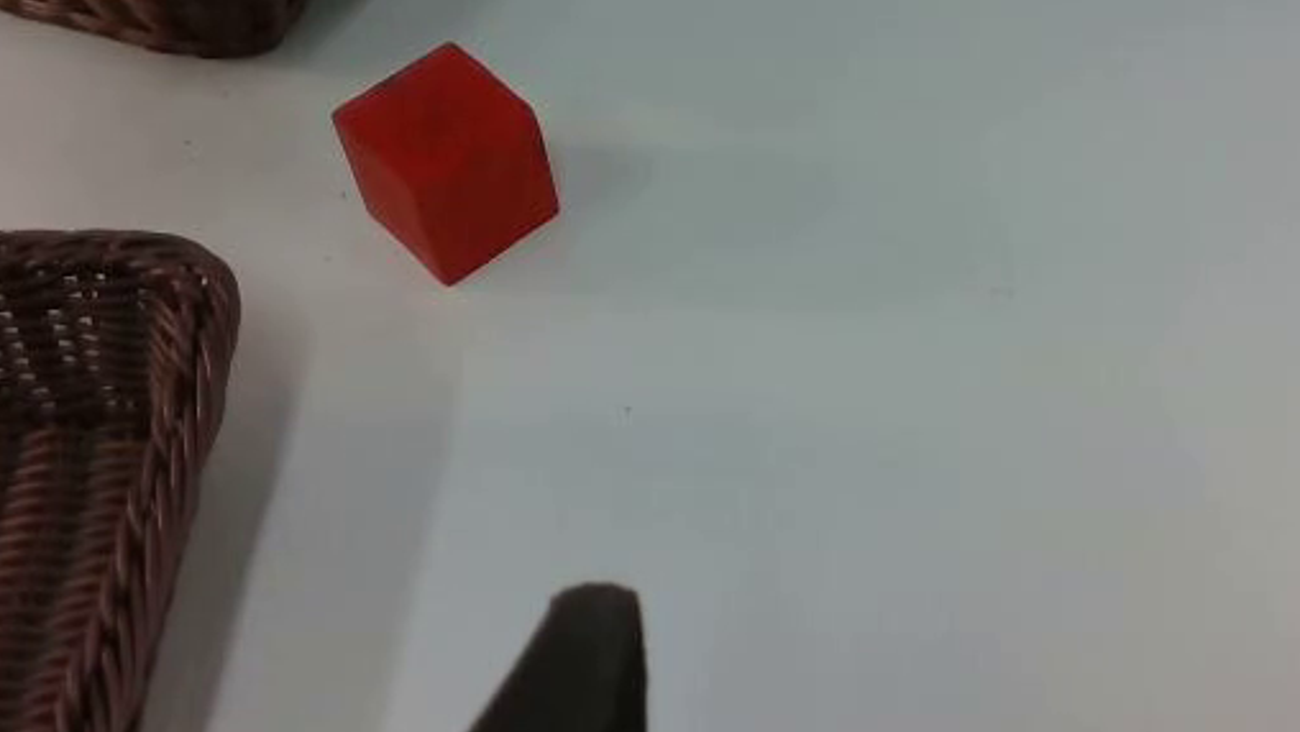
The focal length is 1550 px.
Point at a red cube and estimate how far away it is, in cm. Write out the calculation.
Pixel: (443, 144)
Opposite edges: (399, 74), (502, 248)
Apparent span = sqrt((502 - 399)^2 + (248 - 74)^2) = 202 px
Actual span ≈ 6.5 cm
Distance from the camera = focal length * actual span / apparent span = 1550 * 6.5 / 202 = 49.9 cm
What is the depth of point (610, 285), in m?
0.505
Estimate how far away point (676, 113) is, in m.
0.555
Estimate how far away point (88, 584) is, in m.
0.433
